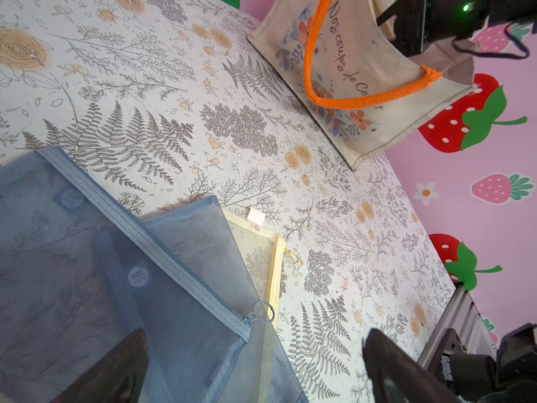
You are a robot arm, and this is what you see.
The top blue pouch seen at <33, 244> is the target. Which way does the yellow-trimmed pouch seen at <259, 257> have to move in the image to reach it, right or left?
left

Imagine the robot picked up the top blue pouch seen at <33, 244> and placed it at the yellow-trimmed pouch seen at <259, 257>. Would it have moved the object closer to the camera or farther from the camera?
farther

